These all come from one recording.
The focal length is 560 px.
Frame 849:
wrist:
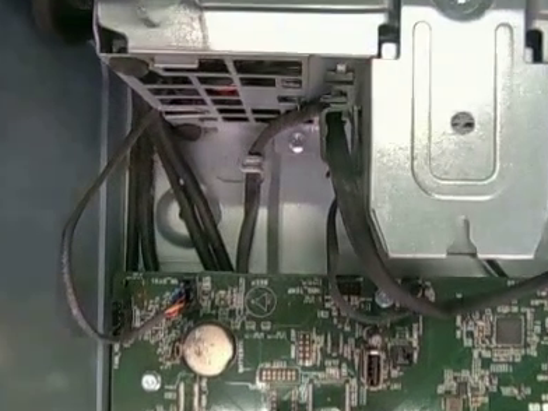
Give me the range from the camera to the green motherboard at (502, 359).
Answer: around 221 millimetres
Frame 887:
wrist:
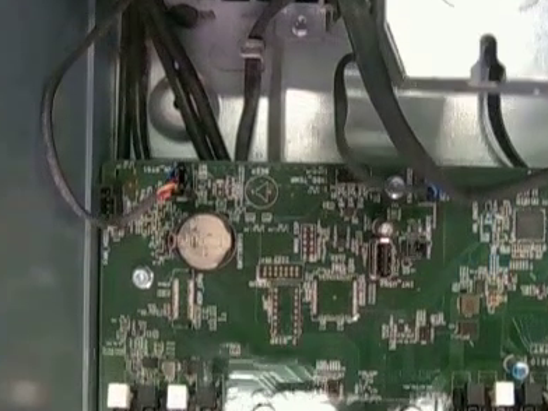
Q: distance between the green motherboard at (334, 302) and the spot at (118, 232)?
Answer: around 87 millimetres
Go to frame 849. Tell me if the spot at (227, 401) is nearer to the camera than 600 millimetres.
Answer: yes
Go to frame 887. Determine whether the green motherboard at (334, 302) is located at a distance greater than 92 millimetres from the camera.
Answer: yes
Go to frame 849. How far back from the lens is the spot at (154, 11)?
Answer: around 153 millimetres
